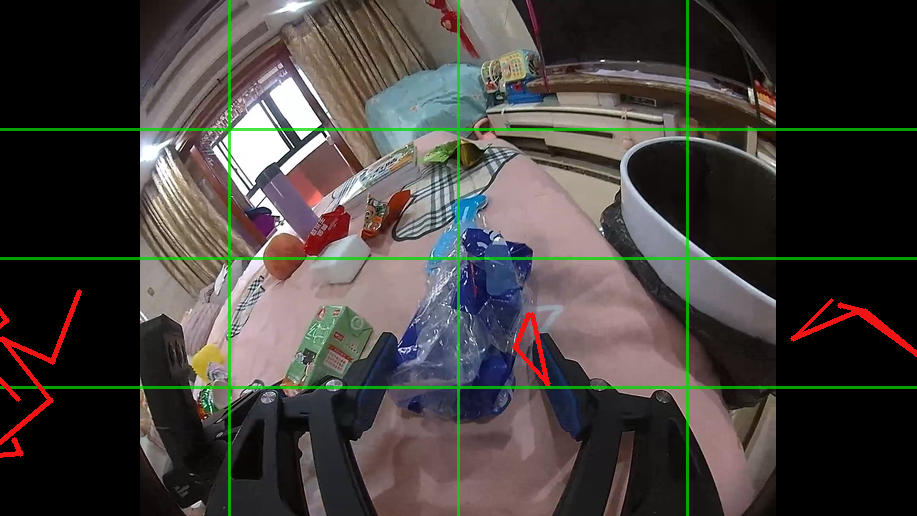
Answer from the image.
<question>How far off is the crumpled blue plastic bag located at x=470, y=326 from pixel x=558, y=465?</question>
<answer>7.6 cm.</answer>
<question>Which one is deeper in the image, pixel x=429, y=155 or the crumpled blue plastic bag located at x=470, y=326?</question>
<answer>Pixel x=429, y=155.</answer>
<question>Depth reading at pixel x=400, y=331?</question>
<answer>16.7 cm.</answer>
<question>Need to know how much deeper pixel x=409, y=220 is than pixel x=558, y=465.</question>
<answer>20.4 cm.</answer>
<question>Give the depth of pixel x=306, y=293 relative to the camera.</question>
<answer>28.8 cm.</answer>
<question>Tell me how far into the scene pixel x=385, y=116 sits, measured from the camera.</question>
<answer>159.1 cm.</answer>
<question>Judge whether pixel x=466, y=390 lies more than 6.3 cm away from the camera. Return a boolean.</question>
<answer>True</answer>
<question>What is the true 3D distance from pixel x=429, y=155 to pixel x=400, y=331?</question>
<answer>27.8 cm.</answer>
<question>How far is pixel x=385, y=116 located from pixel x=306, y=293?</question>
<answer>186.7 cm.</answer>
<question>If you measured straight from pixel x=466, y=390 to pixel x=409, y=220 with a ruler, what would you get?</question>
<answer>22.3 cm.</answer>
